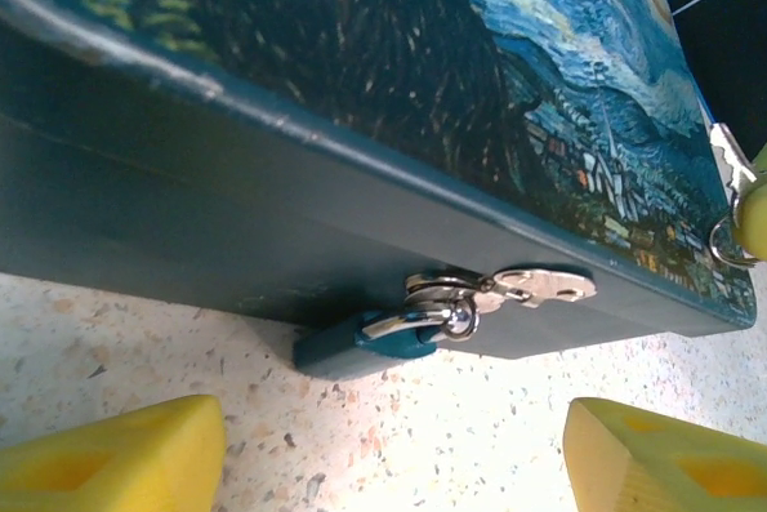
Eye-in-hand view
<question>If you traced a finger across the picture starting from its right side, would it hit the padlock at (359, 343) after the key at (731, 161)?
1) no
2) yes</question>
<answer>2) yes</answer>
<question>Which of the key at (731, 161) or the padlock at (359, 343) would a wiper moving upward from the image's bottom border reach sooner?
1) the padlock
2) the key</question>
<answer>1) the padlock</answer>
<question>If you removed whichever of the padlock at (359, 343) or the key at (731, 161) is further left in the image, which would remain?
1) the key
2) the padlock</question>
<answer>1) the key</answer>
